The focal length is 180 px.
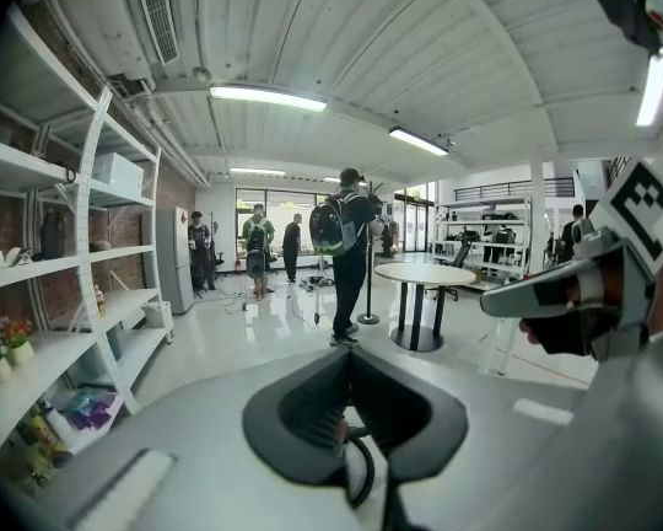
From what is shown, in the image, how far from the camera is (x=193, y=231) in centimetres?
327.0

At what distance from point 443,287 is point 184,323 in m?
3.075

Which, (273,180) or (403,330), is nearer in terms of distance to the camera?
(403,330)

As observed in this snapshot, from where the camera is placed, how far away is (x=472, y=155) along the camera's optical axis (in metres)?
2.893

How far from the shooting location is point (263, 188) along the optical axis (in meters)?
5.134

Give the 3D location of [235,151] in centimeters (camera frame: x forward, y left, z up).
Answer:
(316.6, 194.4, 221.2)

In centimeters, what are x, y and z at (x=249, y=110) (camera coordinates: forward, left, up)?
(209.1, 121.0, 217.3)

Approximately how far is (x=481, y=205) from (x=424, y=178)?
74.38 inches

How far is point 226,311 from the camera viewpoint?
251.9 cm

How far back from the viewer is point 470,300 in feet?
8.588

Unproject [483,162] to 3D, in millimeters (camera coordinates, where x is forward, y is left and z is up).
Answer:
(2965, -3270, 2280)

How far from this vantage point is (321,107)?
5.320 feet

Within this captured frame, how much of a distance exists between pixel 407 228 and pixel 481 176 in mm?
3995

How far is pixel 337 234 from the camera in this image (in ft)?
4.525

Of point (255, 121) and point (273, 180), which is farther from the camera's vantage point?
point (273, 180)

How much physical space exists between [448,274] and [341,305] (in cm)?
102.1

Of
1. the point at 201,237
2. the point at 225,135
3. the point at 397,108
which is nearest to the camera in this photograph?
the point at 397,108

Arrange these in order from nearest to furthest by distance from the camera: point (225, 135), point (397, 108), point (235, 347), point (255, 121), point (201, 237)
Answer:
point (235, 347) → point (397, 108) → point (255, 121) → point (225, 135) → point (201, 237)

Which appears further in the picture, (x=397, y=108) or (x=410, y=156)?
(x=410, y=156)

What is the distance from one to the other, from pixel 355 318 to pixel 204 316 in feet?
6.750

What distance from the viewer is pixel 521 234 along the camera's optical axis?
359.7 centimetres

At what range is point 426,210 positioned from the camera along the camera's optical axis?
529.4 cm

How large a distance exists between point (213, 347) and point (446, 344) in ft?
7.571
